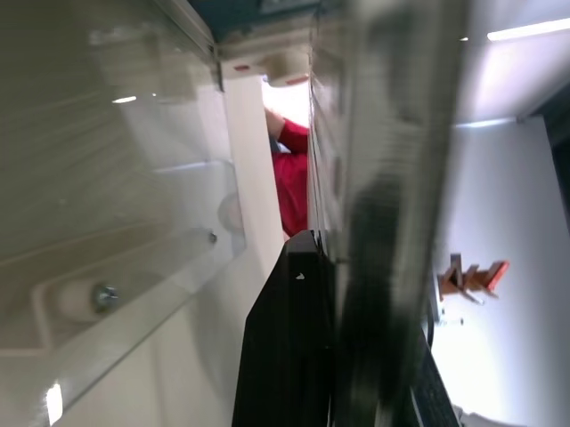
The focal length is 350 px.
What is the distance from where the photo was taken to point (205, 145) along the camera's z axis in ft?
1.020

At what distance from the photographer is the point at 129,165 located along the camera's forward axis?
0.189 meters

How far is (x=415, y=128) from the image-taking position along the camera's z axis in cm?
4.9

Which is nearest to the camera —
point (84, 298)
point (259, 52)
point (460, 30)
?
point (460, 30)

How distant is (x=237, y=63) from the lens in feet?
0.918

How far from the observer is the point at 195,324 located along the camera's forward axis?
247mm

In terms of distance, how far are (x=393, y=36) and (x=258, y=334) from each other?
5.2 cm

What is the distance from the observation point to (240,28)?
254 millimetres

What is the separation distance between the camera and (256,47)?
26.5 cm

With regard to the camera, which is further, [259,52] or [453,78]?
[259,52]

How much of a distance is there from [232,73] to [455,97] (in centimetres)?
27.6

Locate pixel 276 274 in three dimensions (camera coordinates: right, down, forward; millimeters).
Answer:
(-2, 13, 77)

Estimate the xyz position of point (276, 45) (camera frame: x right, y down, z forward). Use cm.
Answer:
(-0.7, -12.8, 26.4)

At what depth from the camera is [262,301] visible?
70 millimetres

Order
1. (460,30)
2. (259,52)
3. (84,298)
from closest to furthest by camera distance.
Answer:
(460,30) < (84,298) < (259,52)

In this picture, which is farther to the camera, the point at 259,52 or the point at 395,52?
the point at 259,52

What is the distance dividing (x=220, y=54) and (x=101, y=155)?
147mm

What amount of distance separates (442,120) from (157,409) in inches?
8.05

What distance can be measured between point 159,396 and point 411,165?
198mm

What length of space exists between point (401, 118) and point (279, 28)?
0.239 metres

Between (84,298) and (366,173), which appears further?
(84,298)

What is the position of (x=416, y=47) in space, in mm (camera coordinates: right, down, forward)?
(17, -22, 46)

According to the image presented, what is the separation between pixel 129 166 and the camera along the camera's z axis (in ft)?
0.619
